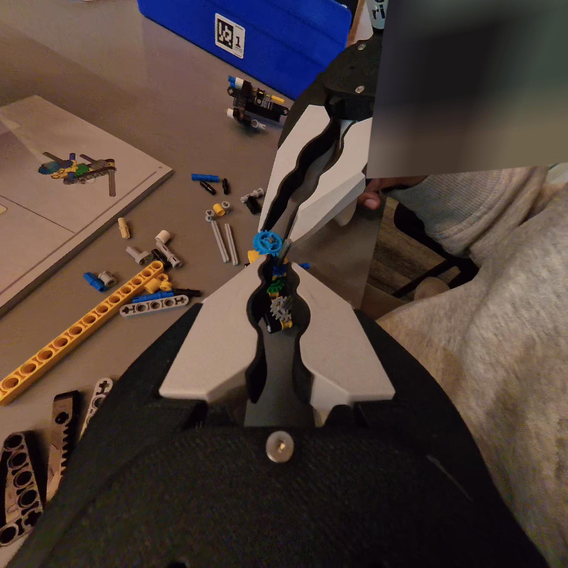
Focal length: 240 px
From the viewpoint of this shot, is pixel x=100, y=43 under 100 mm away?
no
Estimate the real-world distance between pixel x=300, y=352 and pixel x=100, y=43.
approximately 405 mm
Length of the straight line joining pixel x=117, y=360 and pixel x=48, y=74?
approximately 282 mm
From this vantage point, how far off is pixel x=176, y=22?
approximately 313 mm
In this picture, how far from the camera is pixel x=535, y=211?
approximately 232 mm
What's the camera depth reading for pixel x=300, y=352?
approximately 76 mm
